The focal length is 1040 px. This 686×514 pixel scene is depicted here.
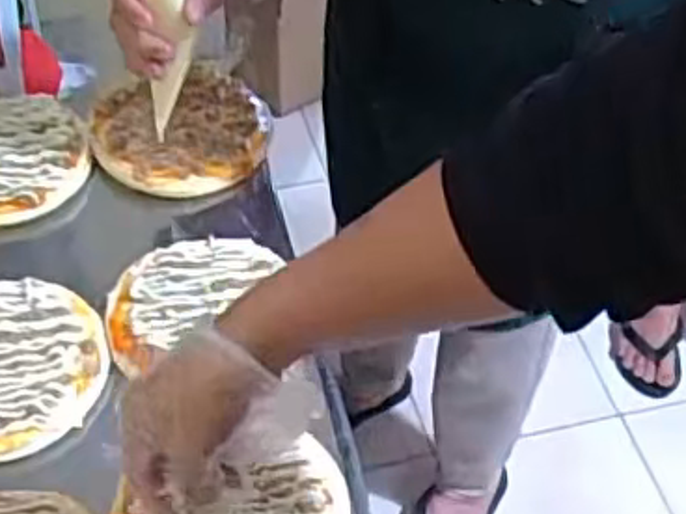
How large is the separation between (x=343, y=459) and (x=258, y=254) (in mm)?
176

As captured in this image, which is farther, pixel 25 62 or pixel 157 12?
pixel 25 62

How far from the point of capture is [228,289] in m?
0.77

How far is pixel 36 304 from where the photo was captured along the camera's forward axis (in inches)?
30.06

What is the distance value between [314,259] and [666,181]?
182 millimetres

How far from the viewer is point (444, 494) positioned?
56.69 inches

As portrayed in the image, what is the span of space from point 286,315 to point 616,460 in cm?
121.4

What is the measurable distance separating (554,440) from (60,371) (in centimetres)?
104.1

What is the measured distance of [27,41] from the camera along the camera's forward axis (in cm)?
164.0

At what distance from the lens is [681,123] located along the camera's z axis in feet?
1.17

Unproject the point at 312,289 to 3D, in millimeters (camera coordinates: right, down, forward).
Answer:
(-15, 16, 493)

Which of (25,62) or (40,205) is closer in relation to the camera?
(40,205)

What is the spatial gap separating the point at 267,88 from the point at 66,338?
1411 mm

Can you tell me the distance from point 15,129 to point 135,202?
12.0cm

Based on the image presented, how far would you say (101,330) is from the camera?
2.461ft

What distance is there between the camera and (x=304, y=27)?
80.77 inches

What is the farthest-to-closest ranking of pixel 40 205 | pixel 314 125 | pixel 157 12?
1. pixel 314 125
2. pixel 40 205
3. pixel 157 12

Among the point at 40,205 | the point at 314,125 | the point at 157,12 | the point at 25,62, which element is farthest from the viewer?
the point at 314,125

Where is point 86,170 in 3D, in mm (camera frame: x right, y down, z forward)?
(-214, -71, 869)

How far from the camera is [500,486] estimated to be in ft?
4.86

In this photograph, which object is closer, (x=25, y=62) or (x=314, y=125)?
(x=25, y=62)

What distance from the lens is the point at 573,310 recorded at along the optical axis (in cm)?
44.3

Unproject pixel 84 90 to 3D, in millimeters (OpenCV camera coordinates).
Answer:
(-433, -277, 1758)
